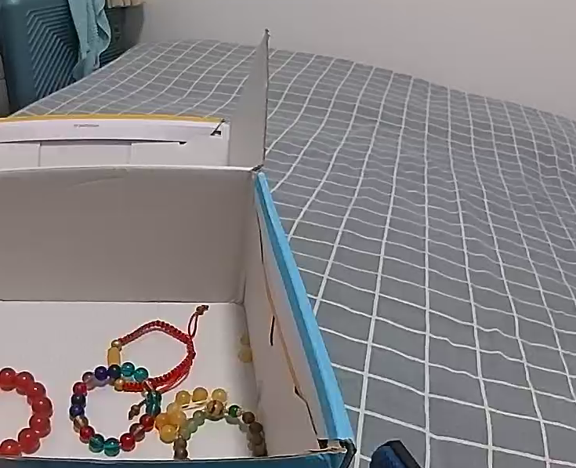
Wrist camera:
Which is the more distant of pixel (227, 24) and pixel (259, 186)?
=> Pixel (227, 24)
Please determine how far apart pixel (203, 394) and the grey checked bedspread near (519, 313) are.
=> 33.7 centimetres
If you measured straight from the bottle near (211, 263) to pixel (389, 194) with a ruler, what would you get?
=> I don't see any bottle in this image.
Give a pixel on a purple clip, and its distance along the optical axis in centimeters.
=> The camera can't see the purple clip from here.
